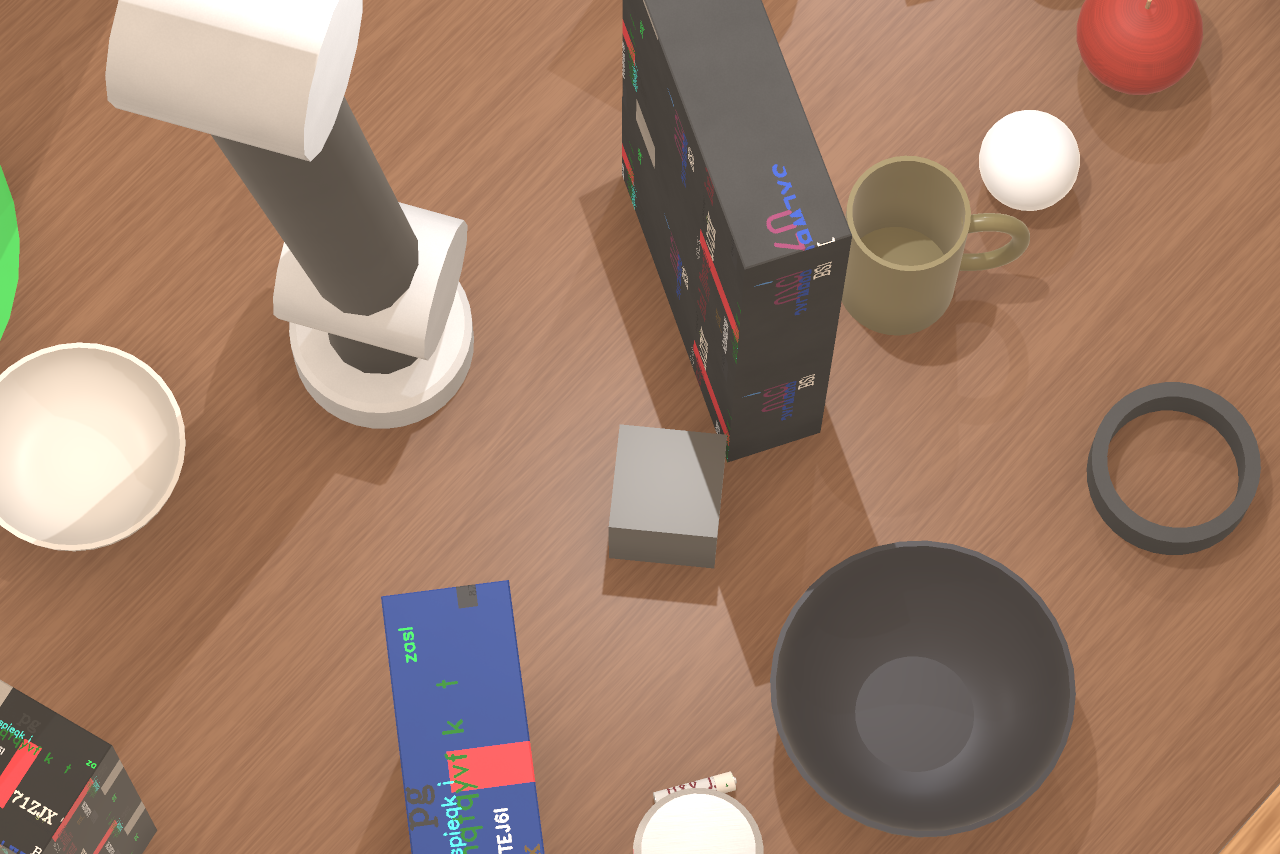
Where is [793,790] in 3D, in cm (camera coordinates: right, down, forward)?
(8.3, 19.6, 203.4)

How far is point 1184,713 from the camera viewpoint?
6.723 ft

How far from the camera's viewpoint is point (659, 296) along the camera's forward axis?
83.66 inches

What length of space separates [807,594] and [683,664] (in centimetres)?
9.3

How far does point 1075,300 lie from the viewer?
2.126m

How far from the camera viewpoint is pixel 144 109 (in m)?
1.520

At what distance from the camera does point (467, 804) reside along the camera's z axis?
175.4 centimetres

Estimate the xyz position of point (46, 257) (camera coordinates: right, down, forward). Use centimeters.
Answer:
(-33.6, -9.6, 213.0)

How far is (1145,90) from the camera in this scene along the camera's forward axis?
6.998 ft

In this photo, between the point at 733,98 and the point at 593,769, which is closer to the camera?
the point at 733,98

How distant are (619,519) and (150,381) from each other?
10.85 inches

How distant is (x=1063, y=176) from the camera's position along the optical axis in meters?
2.102

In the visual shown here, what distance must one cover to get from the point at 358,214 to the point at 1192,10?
1.917 ft

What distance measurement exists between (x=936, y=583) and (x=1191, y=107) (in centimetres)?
33.5

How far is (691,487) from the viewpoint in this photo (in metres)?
2.027

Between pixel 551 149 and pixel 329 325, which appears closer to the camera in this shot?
pixel 329 325
